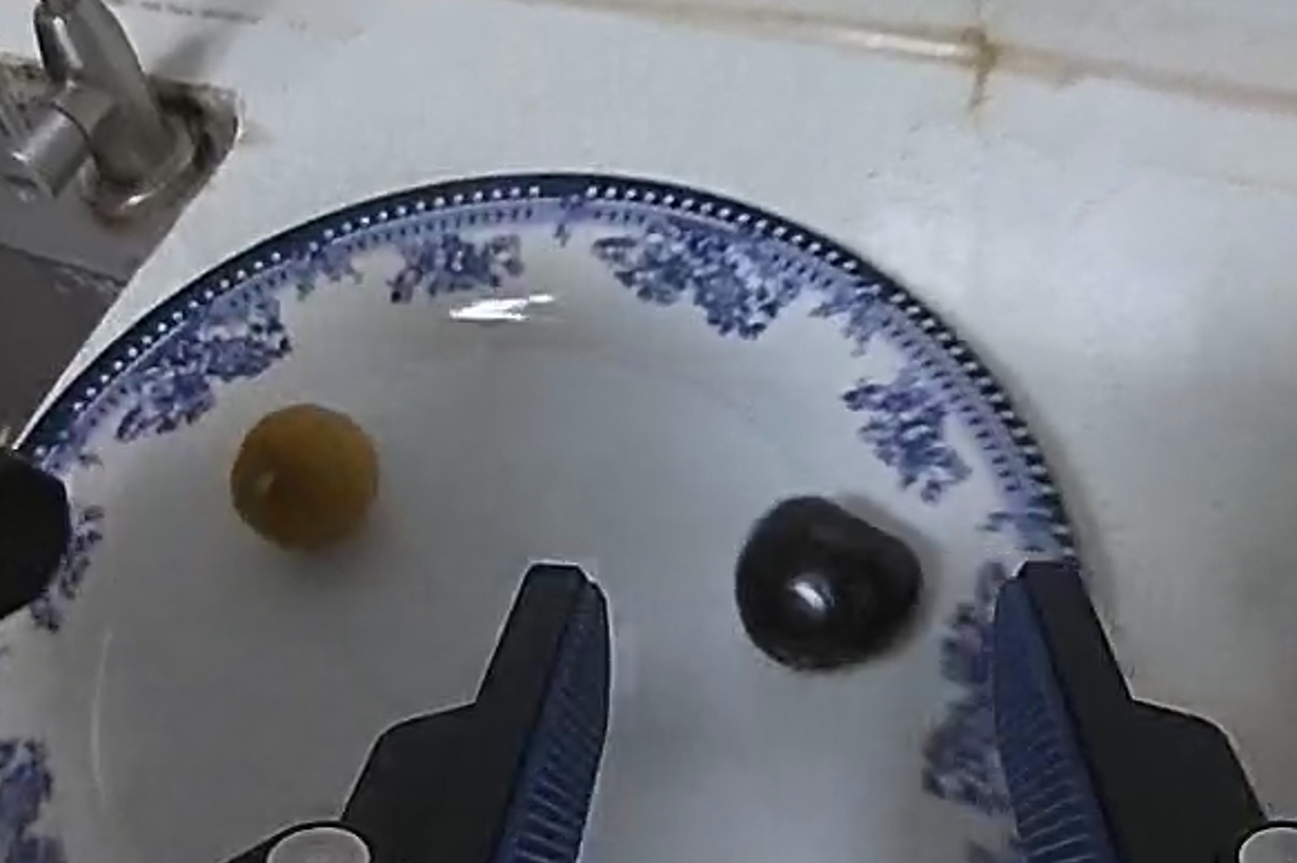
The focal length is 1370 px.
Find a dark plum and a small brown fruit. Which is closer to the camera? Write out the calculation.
Dark plum: at (826, 586), depth ≈ 21.2 cm
Small brown fruit: at (308, 477), depth ≈ 23.5 cm
Comparison: 21.2 < 23.5
Answer: dark plum
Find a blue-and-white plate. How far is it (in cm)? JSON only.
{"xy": [205, 726], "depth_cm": 22.2}
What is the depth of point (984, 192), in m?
0.305
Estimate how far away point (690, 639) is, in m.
0.230
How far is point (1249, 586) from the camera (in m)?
0.232
